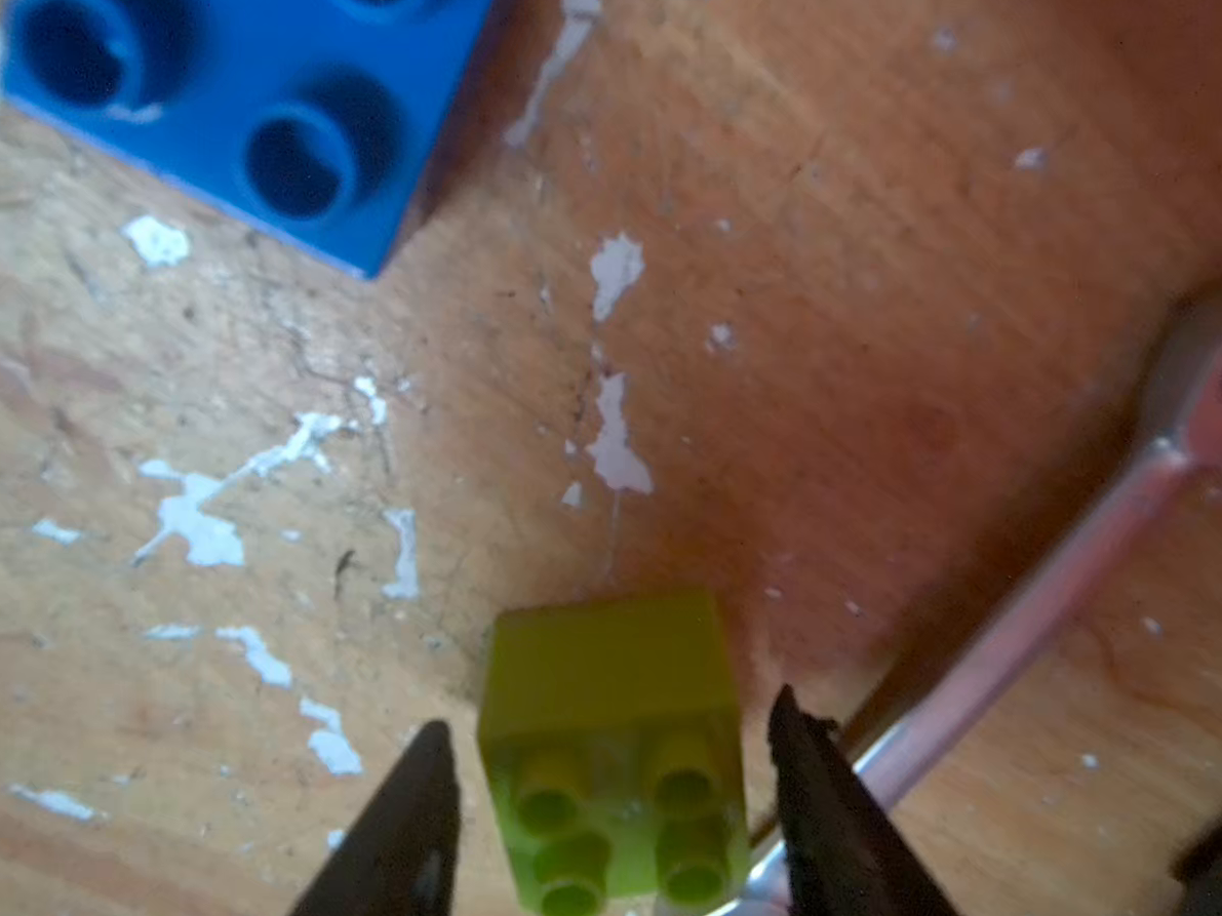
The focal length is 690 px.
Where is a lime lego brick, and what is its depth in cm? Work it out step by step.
Location: (605, 668)
Edges: (486, 774), (740, 742)
Apparent size = √((740 − 486)² + (774 − 742)²) = 256 px
Physical size ≈ 3.0 cm
Depth = focal length × physical size ÷ apparent size = 690 × 3.0 ÷ 256 = 8.1 cm
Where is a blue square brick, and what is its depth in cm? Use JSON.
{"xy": [262, 6], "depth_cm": 5.2}
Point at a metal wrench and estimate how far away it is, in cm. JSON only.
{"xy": [1041, 606], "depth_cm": 9.4}
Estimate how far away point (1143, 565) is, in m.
0.100
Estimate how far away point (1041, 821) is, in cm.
11.9
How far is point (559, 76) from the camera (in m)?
0.071
